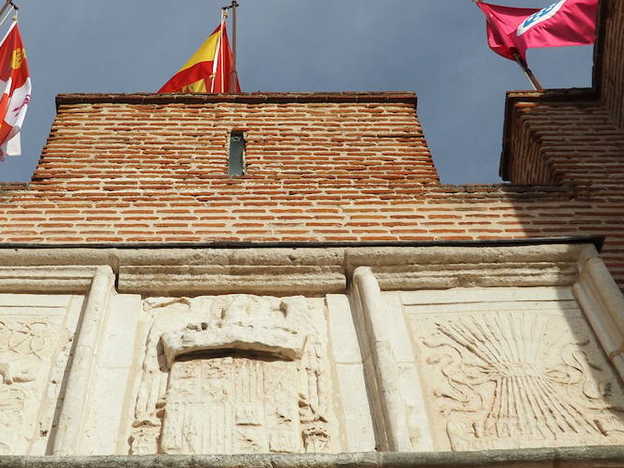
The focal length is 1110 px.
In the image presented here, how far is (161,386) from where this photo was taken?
15.6ft

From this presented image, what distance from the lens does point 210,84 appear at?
32.5ft

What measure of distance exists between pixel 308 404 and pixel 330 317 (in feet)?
2.37

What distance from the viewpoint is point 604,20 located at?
8055 mm

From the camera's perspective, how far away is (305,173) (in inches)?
275

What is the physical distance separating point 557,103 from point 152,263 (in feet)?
12.3

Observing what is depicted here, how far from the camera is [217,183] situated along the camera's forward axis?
22.1ft

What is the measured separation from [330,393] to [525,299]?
3.99ft

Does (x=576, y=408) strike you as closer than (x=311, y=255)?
Yes

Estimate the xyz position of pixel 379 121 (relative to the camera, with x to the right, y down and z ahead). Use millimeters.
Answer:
(468, -784, 7665)

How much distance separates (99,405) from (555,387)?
1.95 m

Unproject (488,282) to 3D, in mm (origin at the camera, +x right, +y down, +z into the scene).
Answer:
(873, 236, 5514)

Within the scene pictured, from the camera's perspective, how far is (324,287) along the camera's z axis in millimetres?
5506

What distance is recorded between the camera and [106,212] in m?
6.42

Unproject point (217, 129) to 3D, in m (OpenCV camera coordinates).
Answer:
(-0.64, -0.71, 7.52)

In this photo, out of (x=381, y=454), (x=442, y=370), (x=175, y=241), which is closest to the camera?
(x=381, y=454)

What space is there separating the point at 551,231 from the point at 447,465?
2540 mm

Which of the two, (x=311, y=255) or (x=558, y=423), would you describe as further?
(x=311, y=255)

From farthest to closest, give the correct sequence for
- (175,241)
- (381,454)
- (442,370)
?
(175,241)
(442,370)
(381,454)

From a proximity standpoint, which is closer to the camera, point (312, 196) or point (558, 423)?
point (558, 423)

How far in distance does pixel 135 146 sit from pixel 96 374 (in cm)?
273

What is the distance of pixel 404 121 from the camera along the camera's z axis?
768 cm

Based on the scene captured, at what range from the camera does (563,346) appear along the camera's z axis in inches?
200
